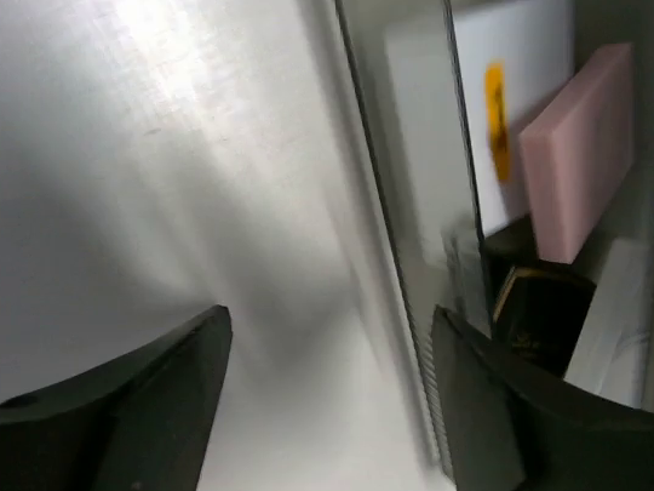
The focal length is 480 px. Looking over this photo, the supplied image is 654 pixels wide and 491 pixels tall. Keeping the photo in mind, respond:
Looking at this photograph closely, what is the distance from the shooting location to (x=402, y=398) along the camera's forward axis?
0.676ft

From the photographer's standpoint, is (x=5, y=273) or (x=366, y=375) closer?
(x=5, y=273)

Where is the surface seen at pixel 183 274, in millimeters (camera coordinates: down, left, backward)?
(9, 44, -148)

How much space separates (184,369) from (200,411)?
1.7cm

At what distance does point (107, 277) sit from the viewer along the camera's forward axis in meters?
0.14

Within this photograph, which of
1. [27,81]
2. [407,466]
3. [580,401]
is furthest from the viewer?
[407,466]

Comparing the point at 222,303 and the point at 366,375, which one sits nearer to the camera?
the point at 222,303

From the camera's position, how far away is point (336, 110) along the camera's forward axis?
0.15 meters

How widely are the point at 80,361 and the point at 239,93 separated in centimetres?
9.2

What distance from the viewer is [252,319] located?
0.16 metres

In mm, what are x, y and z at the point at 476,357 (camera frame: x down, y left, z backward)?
(24, -32, -98)

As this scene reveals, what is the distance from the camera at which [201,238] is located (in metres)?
0.15

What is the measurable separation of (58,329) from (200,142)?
6.7cm

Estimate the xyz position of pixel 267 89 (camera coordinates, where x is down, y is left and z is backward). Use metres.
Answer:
(-0.046, 0.018, -0.144)

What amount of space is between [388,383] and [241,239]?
0.09 metres

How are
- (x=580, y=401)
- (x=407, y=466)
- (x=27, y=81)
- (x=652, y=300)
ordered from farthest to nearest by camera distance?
(x=407, y=466), (x=652, y=300), (x=27, y=81), (x=580, y=401)

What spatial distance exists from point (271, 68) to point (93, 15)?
0.154 feet

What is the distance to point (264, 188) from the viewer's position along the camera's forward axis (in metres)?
0.15

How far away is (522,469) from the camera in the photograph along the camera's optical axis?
69 millimetres

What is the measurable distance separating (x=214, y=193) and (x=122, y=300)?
0.04 m

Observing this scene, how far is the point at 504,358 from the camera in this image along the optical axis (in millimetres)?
98

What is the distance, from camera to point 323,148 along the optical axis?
0.516ft

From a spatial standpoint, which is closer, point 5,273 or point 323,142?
point 5,273
